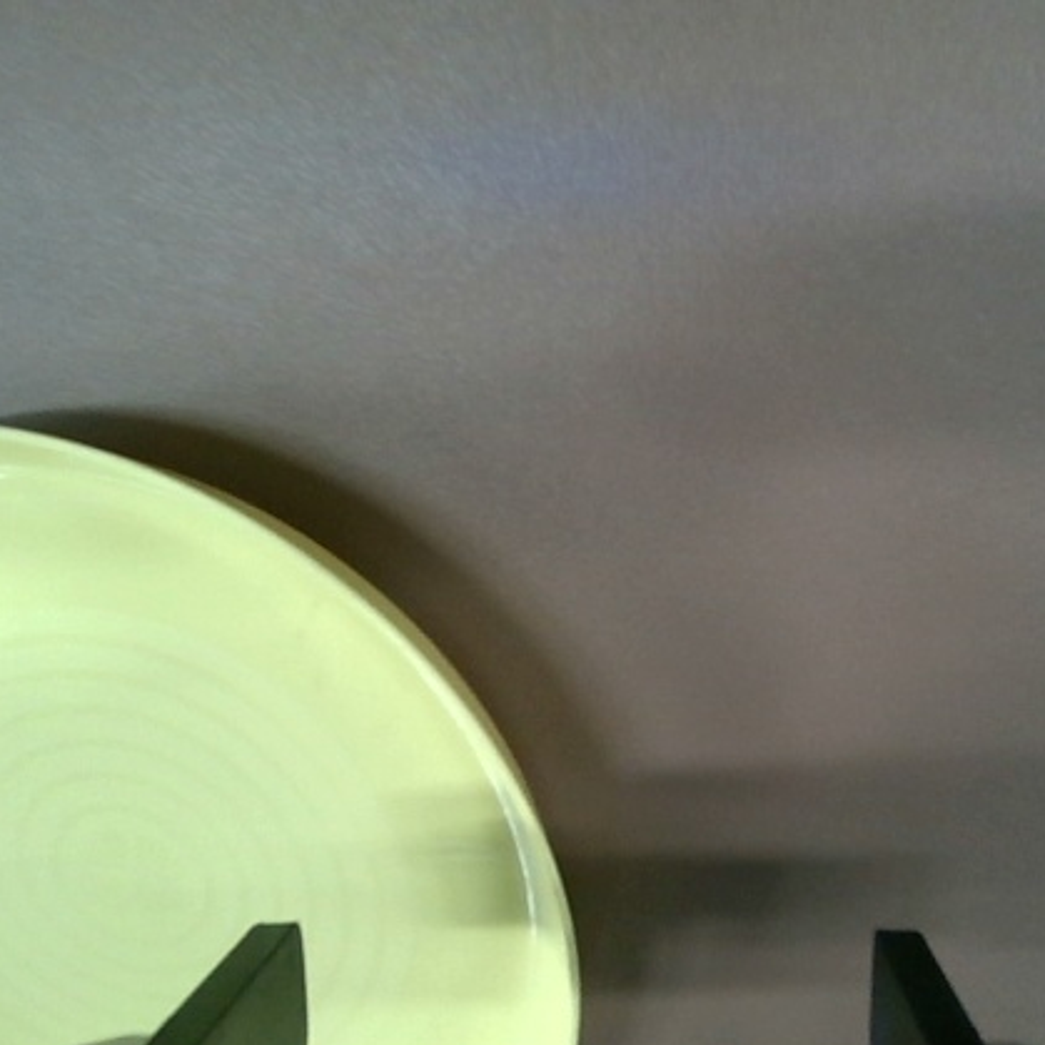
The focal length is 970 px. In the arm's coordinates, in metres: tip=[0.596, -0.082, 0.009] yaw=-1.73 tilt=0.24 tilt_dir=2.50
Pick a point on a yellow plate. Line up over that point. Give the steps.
Yellow plate: pixel (160, 821)
Spot straight below the gripper: (609, 909)
Offset right in the picture ≈ -0.081 m
Offset up in the picture ≈ 0.015 m
Picture right, in the arm's axes = (cos(yaw), sin(yaw)) = (cos(-1.73), sin(-1.73)) = (-0.159, -0.987)
Picture up, in the arm's axes = (-sin(yaw), cos(yaw)) = (0.987, -0.159)
Move = offset right · picture right + offset up · picture up = -0.081 · (-0.159, -0.987) + 0.015 · (0.987, -0.159) = (0.028, 0.078) m
Target = tip + move = (0.596, -0.082) + (0.028, 0.078) = (0.624, -0.004) m
Length of the move = √(0.028² + 0.078²) = 0.083 m
Lined up before moving (within 0.02 m)? 0.083 ≥ 0.02, so no
